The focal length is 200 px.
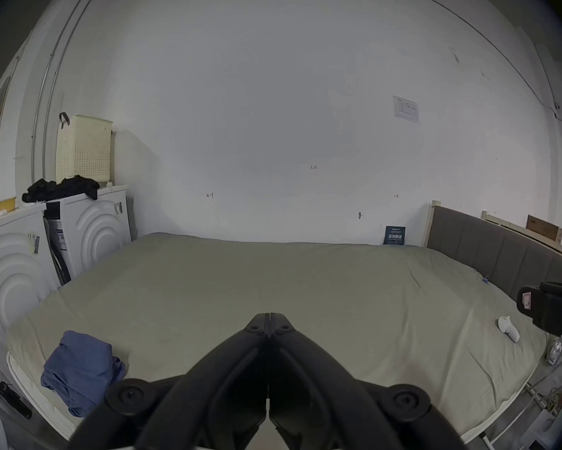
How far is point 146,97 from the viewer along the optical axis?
103.7 cm

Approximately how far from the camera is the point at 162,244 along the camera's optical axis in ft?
3.29

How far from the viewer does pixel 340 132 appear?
3.760ft

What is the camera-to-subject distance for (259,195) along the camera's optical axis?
4.027 feet

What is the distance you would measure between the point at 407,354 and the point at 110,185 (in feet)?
5.96

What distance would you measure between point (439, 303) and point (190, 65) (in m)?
1.91

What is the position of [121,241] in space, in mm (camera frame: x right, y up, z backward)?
(-1042, -101, -1027)

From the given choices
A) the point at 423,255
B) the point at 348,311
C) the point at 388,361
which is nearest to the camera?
the point at 388,361

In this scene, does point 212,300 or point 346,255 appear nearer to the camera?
point 212,300

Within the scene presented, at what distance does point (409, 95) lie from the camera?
106.6 centimetres

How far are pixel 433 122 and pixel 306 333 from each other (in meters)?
1.65

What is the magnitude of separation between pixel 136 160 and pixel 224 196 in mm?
740

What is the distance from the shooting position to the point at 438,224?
1118 millimetres

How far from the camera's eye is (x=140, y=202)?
121.9cm

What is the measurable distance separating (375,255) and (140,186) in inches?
63.93

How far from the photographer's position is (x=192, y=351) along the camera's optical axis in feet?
1.26

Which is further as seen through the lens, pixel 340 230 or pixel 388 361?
pixel 340 230

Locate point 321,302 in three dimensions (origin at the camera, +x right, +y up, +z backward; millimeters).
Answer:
(138, -257, -624)

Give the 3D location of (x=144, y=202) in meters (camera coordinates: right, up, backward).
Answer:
(-0.984, 0.173, -1.219)

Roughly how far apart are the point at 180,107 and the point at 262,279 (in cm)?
121.5

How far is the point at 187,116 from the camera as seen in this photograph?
1.10 metres

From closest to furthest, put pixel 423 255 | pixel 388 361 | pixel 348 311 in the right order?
pixel 388 361 < pixel 348 311 < pixel 423 255

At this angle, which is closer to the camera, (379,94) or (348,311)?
(348,311)
